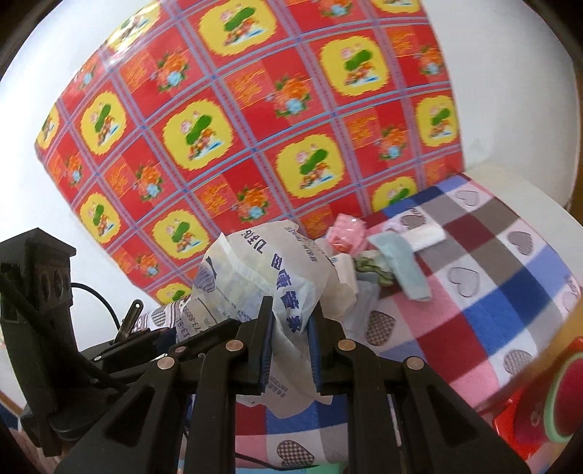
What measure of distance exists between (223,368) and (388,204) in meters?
0.46

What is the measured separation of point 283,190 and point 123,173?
1.042ft

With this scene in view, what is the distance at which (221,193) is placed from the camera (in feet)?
1.27

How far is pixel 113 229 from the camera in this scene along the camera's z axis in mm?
376

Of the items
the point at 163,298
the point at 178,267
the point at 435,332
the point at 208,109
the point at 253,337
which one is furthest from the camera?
the point at 163,298

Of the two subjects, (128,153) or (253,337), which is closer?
(253,337)

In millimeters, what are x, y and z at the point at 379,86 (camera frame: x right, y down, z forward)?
(153, -277, 298)

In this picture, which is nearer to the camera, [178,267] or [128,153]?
[128,153]

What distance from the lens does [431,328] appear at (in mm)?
234

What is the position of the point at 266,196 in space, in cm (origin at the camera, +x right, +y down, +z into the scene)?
(-4.7, -8.9, 40.6)

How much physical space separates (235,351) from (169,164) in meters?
0.38

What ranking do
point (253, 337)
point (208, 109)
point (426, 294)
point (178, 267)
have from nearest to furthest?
1. point (253, 337)
2. point (426, 294)
3. point (208, 109)
4. point (178, 267)

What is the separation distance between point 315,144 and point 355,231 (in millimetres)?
163

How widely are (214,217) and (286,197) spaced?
5.71 inches

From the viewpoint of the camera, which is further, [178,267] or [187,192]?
[178,267]

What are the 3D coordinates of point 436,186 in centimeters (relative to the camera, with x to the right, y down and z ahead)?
(31.9, -12.9, 40.9)

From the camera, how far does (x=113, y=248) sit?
1.320 feet

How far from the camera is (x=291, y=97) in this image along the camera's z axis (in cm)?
30.4

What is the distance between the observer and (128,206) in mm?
360

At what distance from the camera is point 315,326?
0.09 meters

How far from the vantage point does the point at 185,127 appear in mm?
305

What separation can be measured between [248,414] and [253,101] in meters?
0.47

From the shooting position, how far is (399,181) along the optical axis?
1.365 ft
